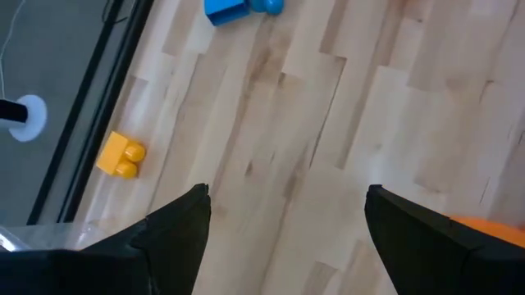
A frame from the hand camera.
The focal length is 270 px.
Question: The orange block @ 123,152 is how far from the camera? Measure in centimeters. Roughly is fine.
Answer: Roughly 42 cm

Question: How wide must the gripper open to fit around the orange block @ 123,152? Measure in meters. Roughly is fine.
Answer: Roughly 0.05 m

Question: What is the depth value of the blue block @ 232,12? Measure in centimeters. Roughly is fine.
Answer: Roughly 42 cm

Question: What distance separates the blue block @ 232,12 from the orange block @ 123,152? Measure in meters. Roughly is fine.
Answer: Roughly 0.28 m

